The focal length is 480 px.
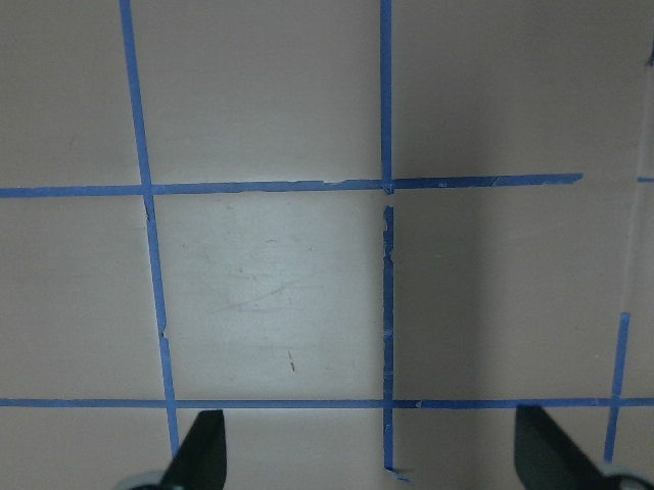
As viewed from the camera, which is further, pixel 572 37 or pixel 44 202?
pixel 44 202

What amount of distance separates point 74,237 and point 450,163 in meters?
0.384

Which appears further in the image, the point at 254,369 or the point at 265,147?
the point at 254,369

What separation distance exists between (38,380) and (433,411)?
1.450 ft

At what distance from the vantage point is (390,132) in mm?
448

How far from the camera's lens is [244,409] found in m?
0.531

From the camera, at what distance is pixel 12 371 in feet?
1.738

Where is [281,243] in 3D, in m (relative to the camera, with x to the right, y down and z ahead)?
(-0.054, -0.003, 0.481)

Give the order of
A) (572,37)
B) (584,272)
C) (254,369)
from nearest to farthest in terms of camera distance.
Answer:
(572,37) → (584,272) → (254,369)

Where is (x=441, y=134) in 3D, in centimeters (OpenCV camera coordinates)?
(10.0, -10.5, 44.7)

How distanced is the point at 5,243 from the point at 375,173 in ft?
1.270

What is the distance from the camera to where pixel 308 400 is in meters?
0.525

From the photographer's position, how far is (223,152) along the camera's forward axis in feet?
1.506

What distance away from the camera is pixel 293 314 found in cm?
50.1

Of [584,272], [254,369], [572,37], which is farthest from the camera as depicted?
[254,369]

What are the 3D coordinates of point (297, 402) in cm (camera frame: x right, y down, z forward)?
(-4.1, 17.3, 52.6)

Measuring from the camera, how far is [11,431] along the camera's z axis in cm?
55.1

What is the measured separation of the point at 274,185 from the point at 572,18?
0.306 metres

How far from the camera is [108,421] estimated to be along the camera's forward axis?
1.781 ft

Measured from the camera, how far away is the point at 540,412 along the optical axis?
0.140 metres

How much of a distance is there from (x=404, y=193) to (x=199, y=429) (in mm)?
359

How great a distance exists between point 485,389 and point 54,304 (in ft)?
1.547

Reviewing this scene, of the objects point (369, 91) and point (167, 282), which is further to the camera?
point (167, 282)
